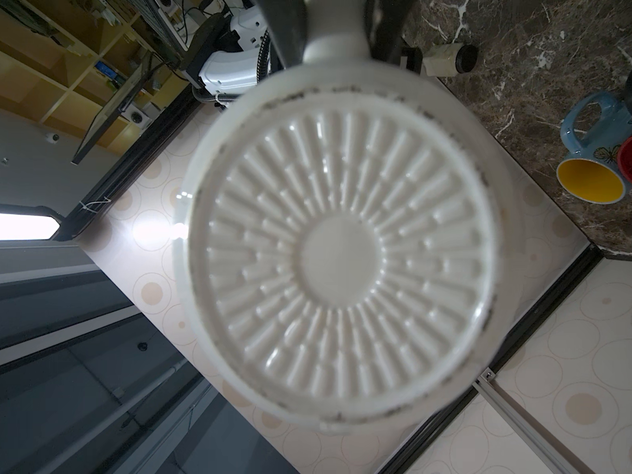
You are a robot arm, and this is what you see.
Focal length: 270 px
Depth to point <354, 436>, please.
Approx. 28.1 inches.
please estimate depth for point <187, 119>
Approx. 29.3 inches.
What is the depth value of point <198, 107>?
Approx. 29.2 inches.
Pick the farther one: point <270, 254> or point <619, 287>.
Point <619, 287>.
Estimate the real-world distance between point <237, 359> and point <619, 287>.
Approx. 33.4 inches.
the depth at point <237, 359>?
Approx. 2.7 inches.
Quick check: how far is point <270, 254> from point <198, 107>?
Approx. 31.8 inches.
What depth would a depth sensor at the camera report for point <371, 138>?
Approx. 2.4 inches.
